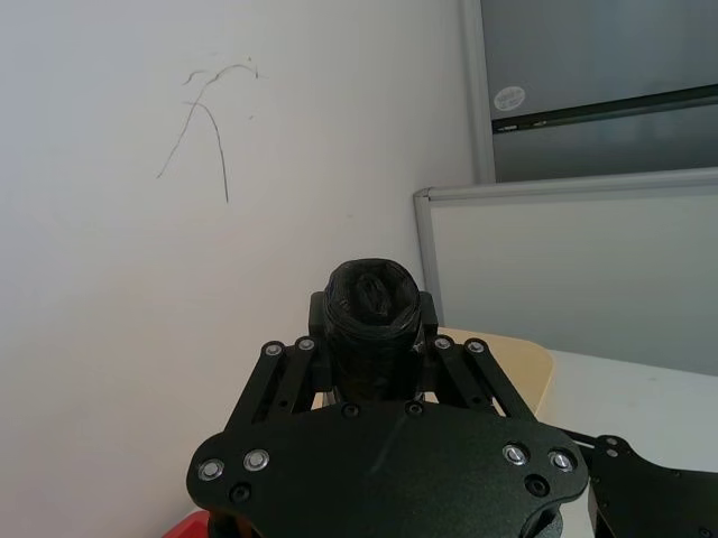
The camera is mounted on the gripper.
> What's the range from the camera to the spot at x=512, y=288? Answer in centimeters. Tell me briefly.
The spot at x=512, y=288 lies at roughly 77.8 centimeters from the camera.
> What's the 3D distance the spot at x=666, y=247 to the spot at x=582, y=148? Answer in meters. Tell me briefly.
distance from the spot at x=666, y=247 to the spot at x=582, y=148 is roughly 0.373 meters
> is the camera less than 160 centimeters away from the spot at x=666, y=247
Yes
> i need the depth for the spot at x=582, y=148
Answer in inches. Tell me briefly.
The spot at x=582, y=148 sits 37.2 inches from the camera.
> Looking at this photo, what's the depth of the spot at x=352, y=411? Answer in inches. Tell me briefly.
The range from the camera to the spot at x=352, y=411 is 4.8 inches.
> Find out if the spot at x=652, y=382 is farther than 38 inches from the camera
No
